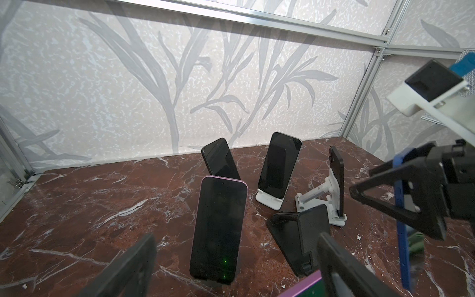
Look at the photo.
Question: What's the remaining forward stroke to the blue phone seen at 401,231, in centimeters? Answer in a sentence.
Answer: The blue phone seen at 401,231 lies ahead of the gripper tips, along the gripper axis, by 6.4 centimetres.

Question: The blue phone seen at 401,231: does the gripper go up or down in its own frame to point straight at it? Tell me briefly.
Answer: Go down.

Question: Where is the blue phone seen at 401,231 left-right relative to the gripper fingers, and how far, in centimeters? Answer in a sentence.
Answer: Relative to the jaws, the side-to-side position of the blue phone seen at 401,231 is 18.5 centimetres to the right.

